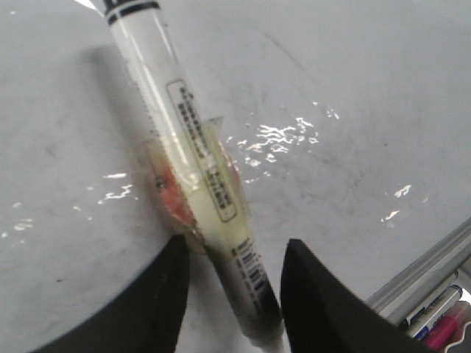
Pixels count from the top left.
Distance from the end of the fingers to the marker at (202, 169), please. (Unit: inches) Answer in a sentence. Right now, the marker at (202, 169) is 1.4in from the gripper tips.
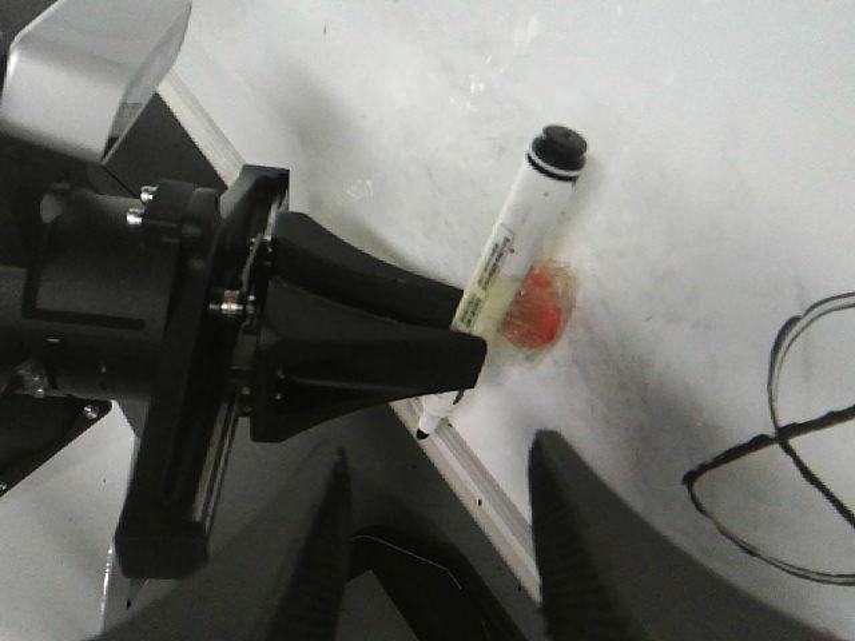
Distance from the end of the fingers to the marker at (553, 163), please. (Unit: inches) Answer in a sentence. Right now, the marker at (553, 163) is 4.0in from the gripper tips.
